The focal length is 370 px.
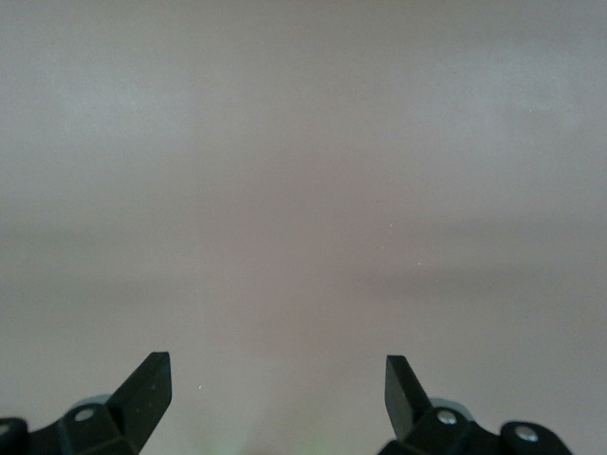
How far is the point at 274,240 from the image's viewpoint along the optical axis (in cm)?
58.4

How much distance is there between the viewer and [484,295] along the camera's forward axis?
60.9 centimetres

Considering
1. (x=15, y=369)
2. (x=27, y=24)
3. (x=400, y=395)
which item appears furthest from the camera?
(x=15, y=369)

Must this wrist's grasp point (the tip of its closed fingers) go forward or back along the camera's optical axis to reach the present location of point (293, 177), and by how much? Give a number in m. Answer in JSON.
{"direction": "forward", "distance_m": 0.398}

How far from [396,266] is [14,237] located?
0.612m

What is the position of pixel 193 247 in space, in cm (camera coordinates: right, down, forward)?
(-17.9, 3.0, 58.5)

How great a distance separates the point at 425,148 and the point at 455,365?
14.91 inches

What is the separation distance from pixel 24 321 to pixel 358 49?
2.268 feet

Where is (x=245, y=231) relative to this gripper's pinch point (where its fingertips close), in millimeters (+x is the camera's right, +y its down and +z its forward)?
(-85, -55, 416)

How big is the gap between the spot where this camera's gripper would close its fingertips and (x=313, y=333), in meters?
0.472

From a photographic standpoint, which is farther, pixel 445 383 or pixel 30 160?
pixel 445 383

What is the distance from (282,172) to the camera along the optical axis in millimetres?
560

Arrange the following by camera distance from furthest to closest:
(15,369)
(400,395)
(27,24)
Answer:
(15,369)
(27,24)
(400,395)

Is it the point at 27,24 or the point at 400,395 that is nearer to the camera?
the point at 400,395

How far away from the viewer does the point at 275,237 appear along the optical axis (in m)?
0.583

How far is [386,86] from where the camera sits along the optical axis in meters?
0.534

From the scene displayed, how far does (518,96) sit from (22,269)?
2.689ft

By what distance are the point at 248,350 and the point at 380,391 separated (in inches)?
9.61

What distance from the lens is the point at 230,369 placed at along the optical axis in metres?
0.633

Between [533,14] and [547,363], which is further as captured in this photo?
[547,363]

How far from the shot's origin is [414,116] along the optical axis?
54.4 centimetres

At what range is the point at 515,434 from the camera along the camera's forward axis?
0.095m

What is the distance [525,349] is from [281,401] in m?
0.437

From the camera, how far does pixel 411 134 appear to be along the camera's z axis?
0.550 m

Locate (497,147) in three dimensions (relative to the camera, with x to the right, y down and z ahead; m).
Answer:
(0.292, -0.125, 0.556)

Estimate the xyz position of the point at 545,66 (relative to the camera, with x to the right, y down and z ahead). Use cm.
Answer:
(35.1, -23.7, 53.1)

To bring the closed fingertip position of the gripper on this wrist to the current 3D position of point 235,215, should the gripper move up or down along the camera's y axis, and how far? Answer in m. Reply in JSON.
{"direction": "up", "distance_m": 0.081}
